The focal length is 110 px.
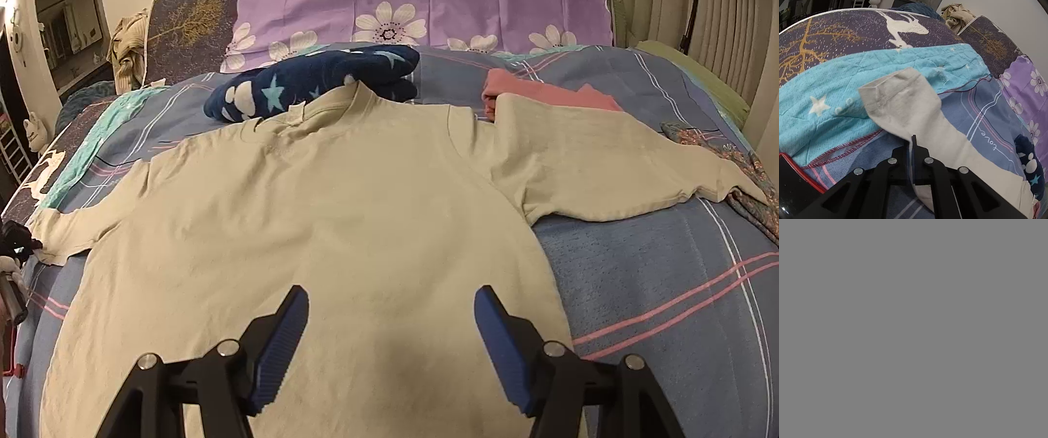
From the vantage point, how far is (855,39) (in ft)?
0.537

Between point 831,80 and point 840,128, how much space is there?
0.065 metres

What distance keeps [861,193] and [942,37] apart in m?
0.485

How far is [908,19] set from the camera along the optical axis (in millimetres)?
327

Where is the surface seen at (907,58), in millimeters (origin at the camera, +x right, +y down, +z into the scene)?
(-12, -107, 216)

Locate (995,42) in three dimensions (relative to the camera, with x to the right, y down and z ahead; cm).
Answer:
(71.1, -58.3, 64.3)

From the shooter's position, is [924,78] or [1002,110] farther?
[1002,110]

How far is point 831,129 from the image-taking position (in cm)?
9.1

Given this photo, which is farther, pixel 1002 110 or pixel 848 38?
pixel 1002 110

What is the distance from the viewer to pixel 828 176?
0.071m

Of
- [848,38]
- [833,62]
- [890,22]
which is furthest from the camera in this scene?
[890,22]

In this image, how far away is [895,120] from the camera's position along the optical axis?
0.430 feet

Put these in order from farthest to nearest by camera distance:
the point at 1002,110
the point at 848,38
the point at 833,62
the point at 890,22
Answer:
the point at 1002,110, the point at 890,22, the point at 848,38, the point at 833,62

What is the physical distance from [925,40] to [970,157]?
0.333 m

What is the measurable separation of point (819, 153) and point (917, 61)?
23.7cm

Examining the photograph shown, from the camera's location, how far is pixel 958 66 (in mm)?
308

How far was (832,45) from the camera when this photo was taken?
0.432 feet

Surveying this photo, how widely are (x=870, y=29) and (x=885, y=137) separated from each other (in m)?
0.246

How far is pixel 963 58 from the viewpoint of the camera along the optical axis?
0.347m

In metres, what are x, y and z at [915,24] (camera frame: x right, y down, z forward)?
(0.010, -0.315, 0.329)

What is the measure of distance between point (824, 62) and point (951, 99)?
0.238 m

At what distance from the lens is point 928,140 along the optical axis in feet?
0.483

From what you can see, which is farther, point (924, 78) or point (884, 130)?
point (924, 78)
